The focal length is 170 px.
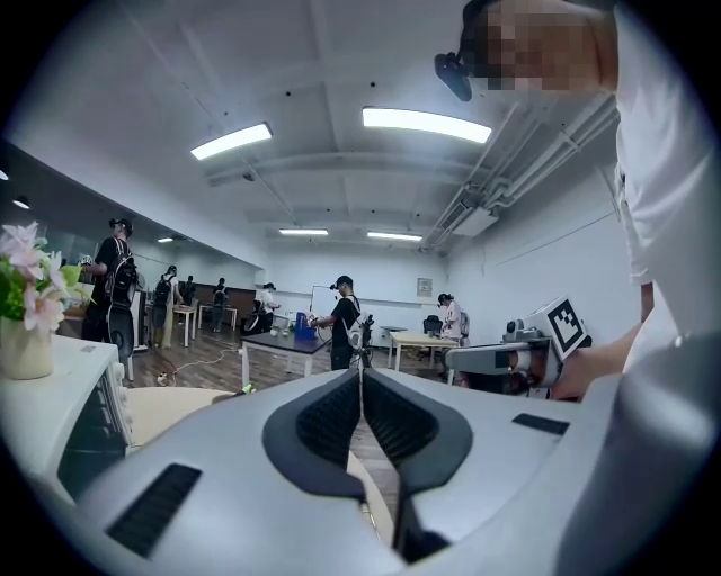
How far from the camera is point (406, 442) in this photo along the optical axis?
65mm

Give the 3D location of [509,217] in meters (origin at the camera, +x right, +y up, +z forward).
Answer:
(2.636, 1.251, 2.277)

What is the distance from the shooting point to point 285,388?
2.99 inches

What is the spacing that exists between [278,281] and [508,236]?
5.671m

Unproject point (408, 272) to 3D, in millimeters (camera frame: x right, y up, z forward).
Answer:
(1410, 458, 4799)

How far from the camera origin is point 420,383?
83 millimetres

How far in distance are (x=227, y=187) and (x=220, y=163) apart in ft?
2.202

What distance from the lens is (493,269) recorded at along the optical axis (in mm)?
2732

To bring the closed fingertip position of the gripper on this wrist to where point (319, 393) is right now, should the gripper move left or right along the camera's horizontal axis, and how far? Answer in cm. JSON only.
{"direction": "left", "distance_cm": 2.8}

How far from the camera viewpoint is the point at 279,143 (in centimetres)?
204.6

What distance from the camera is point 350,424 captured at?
9.2 centimetres

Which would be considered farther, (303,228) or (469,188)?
(303,228)

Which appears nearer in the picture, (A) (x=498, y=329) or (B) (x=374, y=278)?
(A) (x=498, y=329)

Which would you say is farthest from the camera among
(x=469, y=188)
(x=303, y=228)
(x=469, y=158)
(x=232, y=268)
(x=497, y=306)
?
(x=232, y=268)

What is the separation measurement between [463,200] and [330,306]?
387.3 cm

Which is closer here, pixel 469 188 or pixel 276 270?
pixel 469 188

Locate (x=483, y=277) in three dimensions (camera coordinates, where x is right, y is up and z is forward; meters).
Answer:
(2.545, 0.232, 3.027)

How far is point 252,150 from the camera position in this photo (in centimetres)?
208.6

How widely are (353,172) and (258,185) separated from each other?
2026 mm

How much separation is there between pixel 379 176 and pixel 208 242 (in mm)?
3681

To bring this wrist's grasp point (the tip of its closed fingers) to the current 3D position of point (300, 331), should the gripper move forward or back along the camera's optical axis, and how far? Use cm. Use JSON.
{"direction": "forward", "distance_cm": 186.5}

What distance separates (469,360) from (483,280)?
373.4 cm

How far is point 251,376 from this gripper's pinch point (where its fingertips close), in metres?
2.804

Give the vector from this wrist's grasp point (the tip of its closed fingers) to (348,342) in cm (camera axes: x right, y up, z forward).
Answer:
(-13.3, -55.5, 173.9)

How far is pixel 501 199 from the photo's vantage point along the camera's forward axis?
1959mm

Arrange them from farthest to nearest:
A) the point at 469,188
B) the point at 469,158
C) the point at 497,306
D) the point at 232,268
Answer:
the point at 232,268, the point at 497,306, the point at 469,188, the point at 469,158

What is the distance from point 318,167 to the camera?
2355 mm
